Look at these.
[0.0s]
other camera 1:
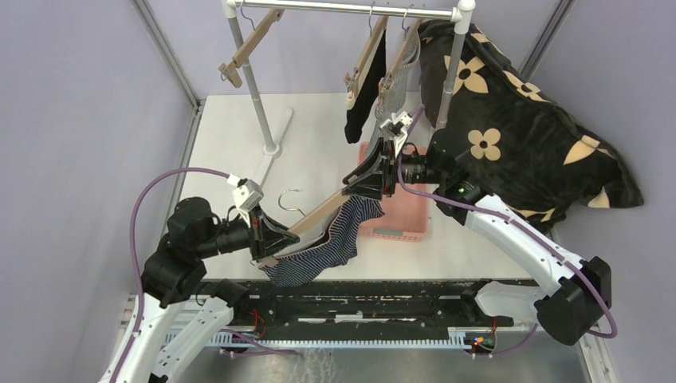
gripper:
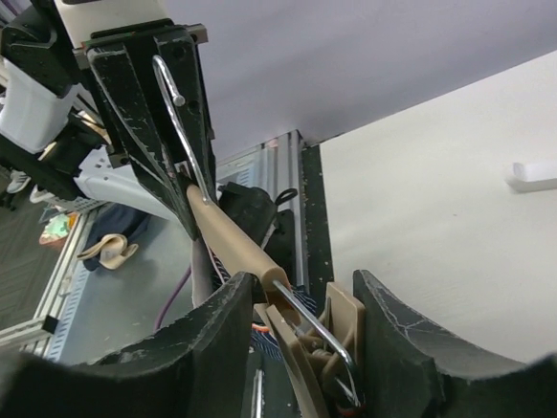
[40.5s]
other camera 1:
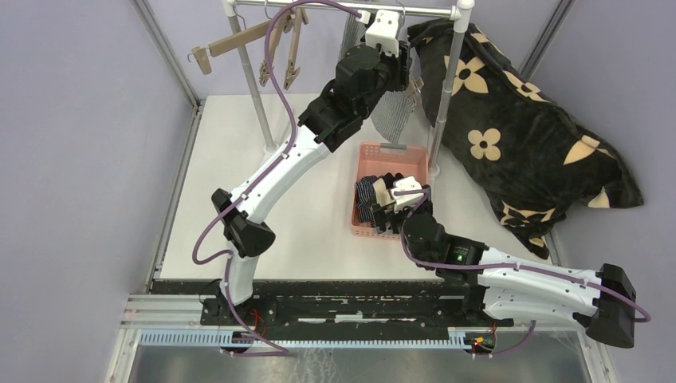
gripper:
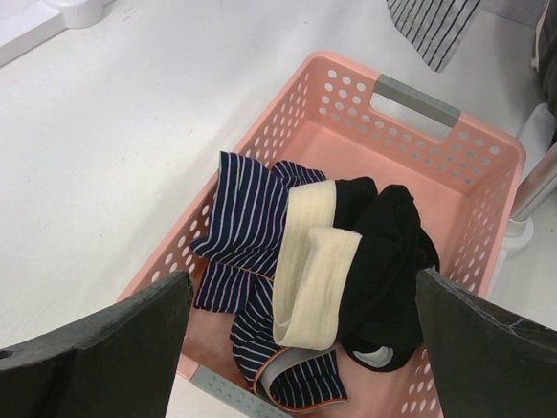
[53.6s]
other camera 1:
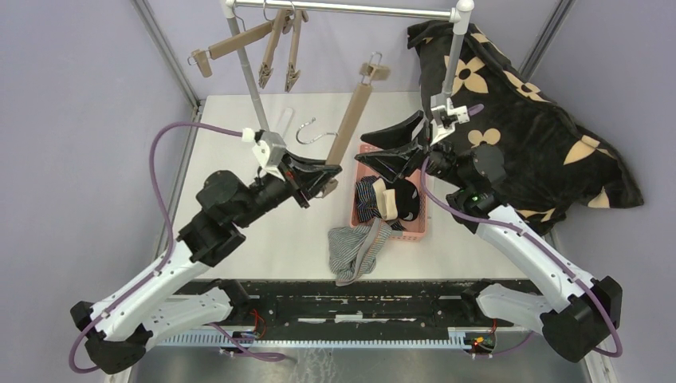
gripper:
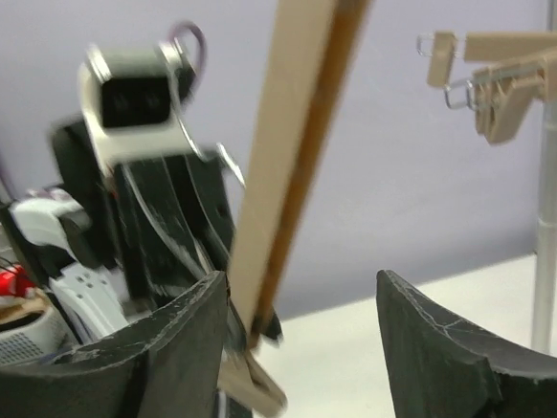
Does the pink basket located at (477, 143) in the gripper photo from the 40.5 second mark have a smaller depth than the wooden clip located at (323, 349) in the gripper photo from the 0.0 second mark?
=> No
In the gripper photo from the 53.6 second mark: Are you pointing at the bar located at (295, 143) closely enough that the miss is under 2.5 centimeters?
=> No
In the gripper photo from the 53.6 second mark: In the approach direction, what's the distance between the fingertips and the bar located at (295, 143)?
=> 2.7 centimeters
